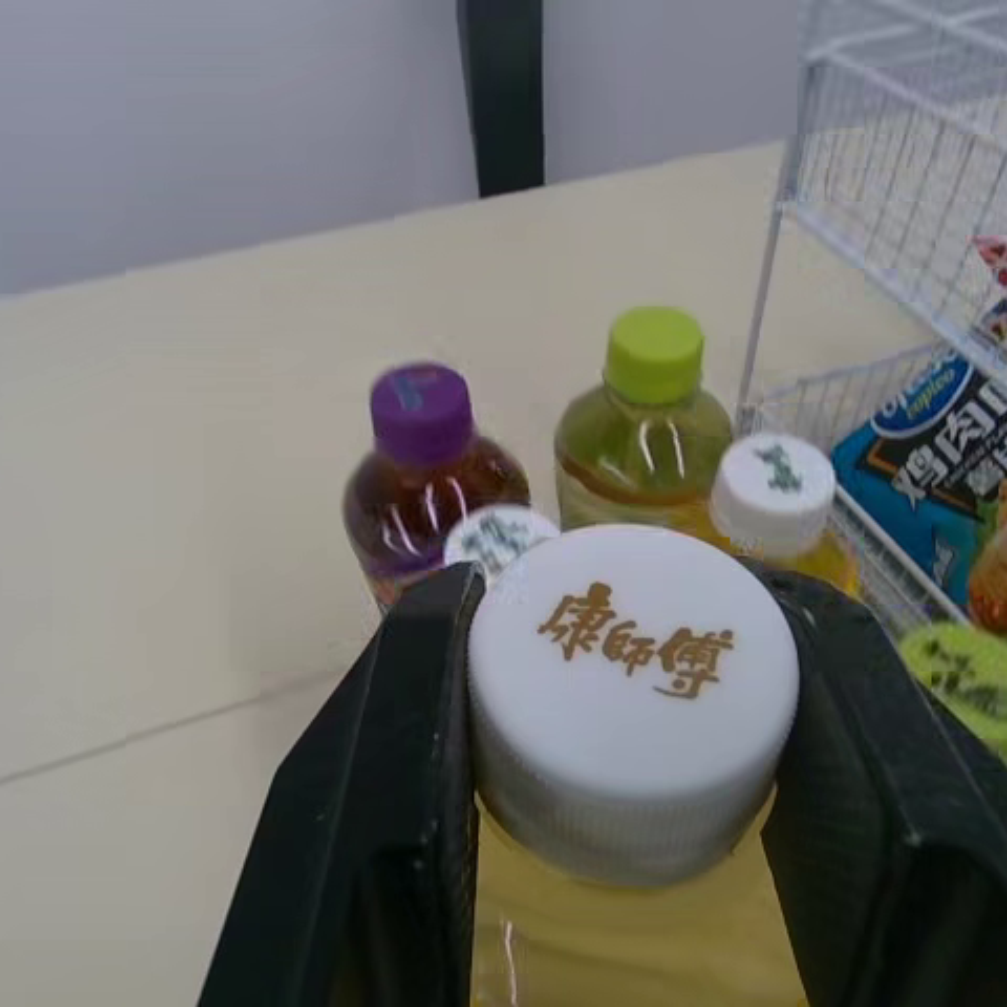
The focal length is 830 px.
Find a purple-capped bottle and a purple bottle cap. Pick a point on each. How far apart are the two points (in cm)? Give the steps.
Purple-capped bottle: at (433, 470), depth ≈ 24.1 cm
Purple bottle cap: at (418, 399), depth ≈ 23.5 cm
Offset across the image ≈ 2.0 cm
Depth offset = 24.1 - 23.5 = 0.6 cm
Total distance = sqrt(offset across the image^2 + depth offset^2) = sqrt(2.0^2 + 0.6^2) = 2.1 cm
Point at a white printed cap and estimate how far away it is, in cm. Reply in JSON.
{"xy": [494, 536], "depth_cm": 19.6}
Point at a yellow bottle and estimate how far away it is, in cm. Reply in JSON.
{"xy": [634, 661], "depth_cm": 7.6}
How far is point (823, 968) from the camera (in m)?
0.068
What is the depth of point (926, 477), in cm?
33.4
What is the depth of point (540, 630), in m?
0.079
